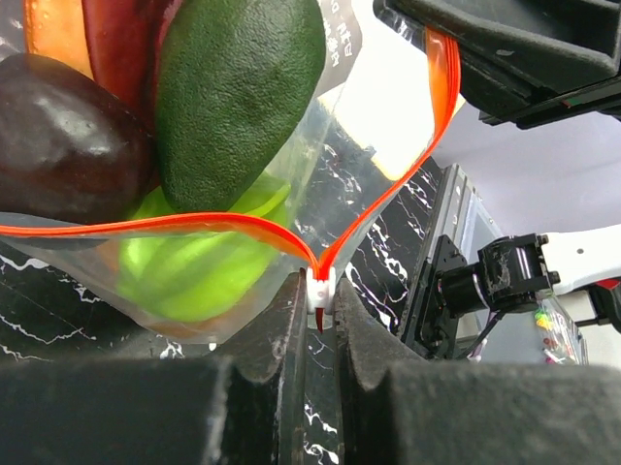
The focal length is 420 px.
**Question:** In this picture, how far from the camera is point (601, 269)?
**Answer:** 43.7 cm.

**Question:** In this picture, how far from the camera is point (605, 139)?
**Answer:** 62.8 cm.

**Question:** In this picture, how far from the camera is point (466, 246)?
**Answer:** 68.1 cm.

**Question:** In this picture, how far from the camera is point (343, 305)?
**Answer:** 11.4 cm.

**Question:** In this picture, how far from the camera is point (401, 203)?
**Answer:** 58.8 cm.

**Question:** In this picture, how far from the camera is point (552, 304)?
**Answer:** 87.9 cm.

